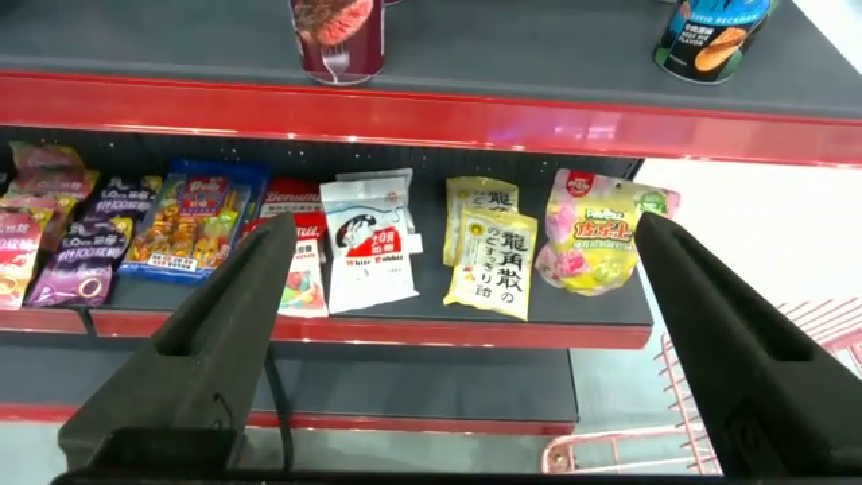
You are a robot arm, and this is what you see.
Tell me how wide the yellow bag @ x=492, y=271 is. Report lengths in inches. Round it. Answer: 5 in.
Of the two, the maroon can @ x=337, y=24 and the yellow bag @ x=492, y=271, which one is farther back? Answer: The yellow bag.
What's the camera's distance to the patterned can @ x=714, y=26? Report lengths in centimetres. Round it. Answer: 32 cm.
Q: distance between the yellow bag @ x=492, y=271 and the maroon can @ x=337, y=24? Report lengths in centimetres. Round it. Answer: 49 cm.
